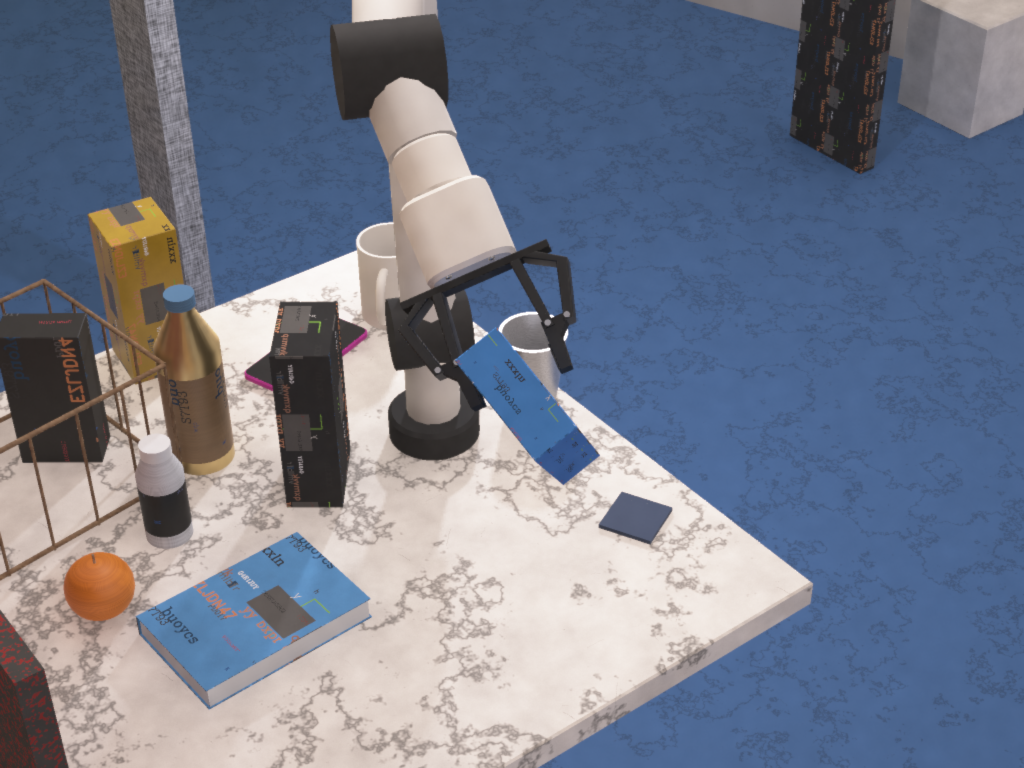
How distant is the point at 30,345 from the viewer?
1706 millimetres

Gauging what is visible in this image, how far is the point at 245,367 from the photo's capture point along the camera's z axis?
6.313ft

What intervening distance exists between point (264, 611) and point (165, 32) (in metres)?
1.550

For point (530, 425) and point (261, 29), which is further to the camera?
point (261, 29)

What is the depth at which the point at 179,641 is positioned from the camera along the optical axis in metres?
1.557

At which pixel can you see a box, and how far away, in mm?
(310, 403), 1656 mm

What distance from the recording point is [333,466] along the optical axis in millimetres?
1703

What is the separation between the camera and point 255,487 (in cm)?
176.2

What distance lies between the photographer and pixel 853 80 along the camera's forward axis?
12.020 ft

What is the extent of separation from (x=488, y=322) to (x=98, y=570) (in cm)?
180.6

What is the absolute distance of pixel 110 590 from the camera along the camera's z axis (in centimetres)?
157.9

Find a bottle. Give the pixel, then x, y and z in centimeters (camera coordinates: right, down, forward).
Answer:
(194, 385), at (-31.1, 0.1, 171.0)

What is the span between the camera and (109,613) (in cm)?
158.8

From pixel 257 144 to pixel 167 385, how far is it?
2268mm

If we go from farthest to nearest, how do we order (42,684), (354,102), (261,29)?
(261,29) > (354,102) > (42,684)

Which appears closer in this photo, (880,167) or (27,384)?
(27,384)

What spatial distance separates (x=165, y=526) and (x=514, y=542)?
33.6 cm

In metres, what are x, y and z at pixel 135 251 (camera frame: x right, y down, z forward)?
(-0.391, -0.138, 1.810)

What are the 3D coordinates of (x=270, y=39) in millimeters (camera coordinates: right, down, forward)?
(-598, -853, 4314)
